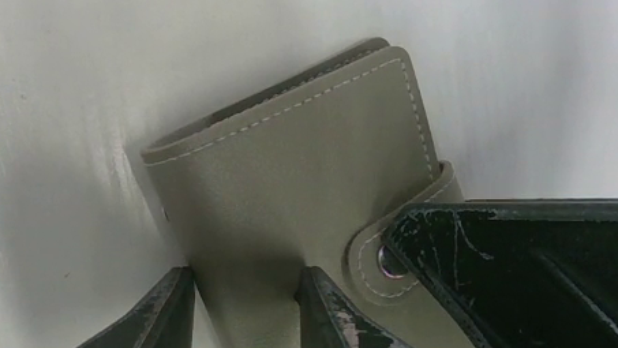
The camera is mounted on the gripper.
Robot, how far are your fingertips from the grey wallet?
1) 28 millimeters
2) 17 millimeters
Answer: 1) 28 millimeters
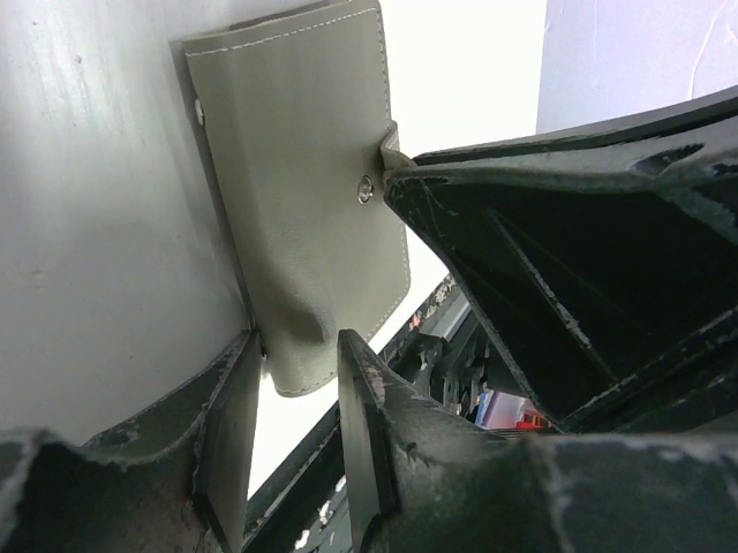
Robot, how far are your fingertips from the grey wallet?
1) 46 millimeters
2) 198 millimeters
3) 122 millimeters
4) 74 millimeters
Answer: 4) 74 millimeters
